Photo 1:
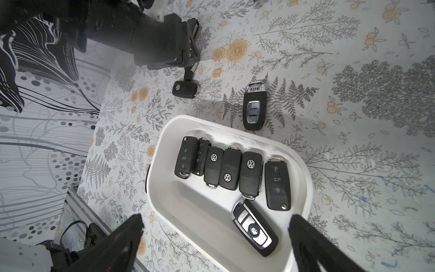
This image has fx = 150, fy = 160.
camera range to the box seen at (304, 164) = 16.6 centimeters
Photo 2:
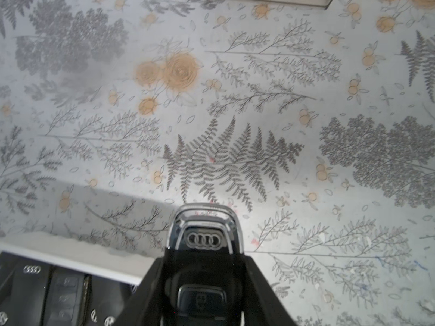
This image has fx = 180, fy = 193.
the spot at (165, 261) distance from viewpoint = 8.6 centimeters
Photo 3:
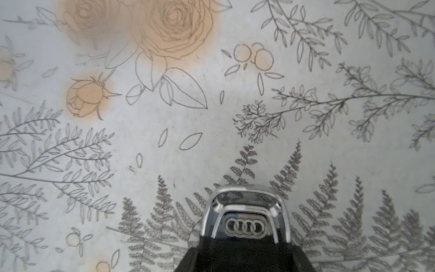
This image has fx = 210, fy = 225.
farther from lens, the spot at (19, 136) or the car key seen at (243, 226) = The spot at (19, 136)
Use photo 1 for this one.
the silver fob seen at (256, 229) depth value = 22.2 centimeters
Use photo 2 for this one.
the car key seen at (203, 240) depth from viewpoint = 8.5 centimeters
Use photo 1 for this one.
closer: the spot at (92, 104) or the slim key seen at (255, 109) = The slim key seen at (255, 109)
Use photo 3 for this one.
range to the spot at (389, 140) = 8.7 centimeters
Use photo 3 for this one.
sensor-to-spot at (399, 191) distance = 8.6 centimeters
